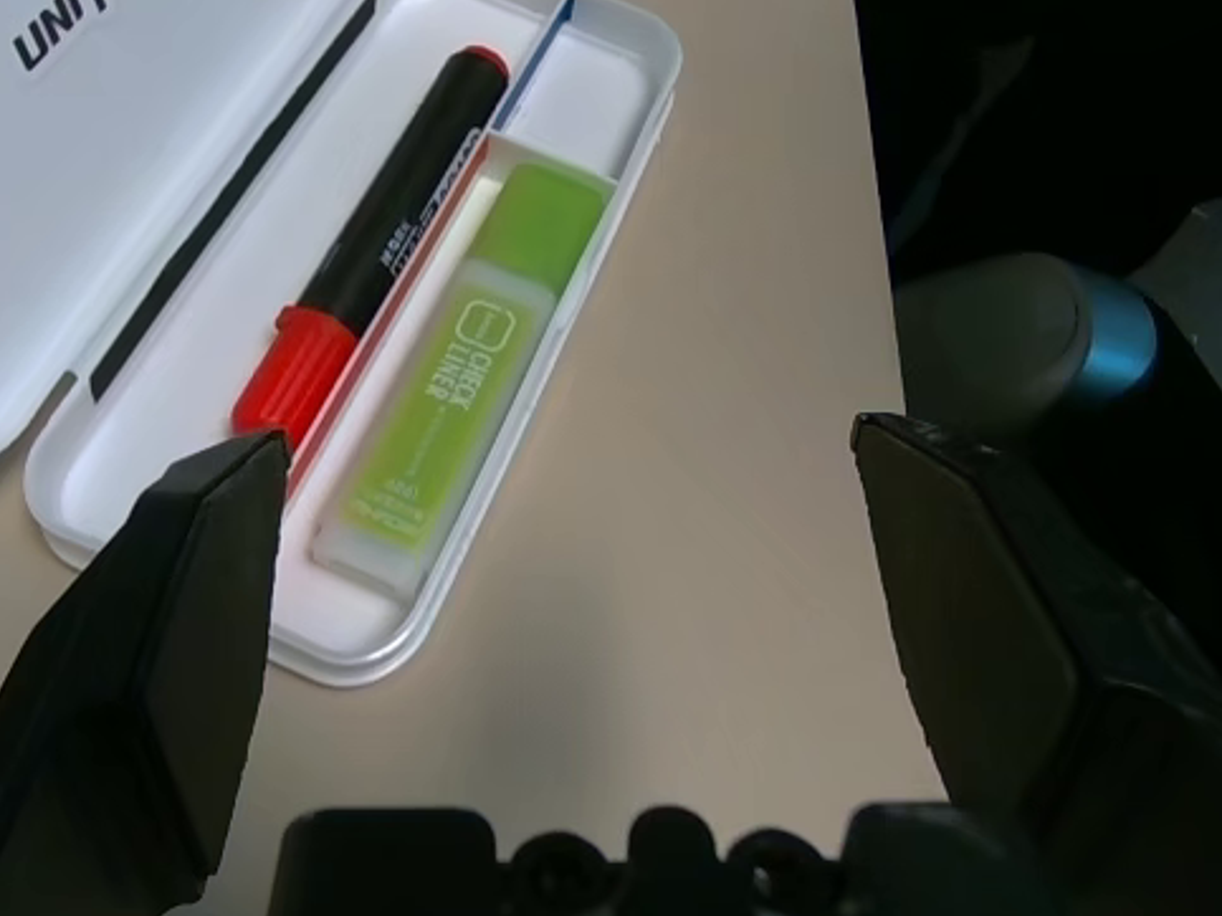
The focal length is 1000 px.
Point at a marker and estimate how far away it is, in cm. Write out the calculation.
Position in the image: (325, 322)
Edges: (342, 228), (403, 264)
Apparent span = √((403 − 342)² + (264 − 228)²) = 71 px
Real span ≈ 1.7 cm
Depth = focal length × real span / apparent span = 1000 × 1.7 / 71 = 23.9 cm
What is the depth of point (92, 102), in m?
0.210
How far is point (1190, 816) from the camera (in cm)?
6.9
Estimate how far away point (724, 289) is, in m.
0.261
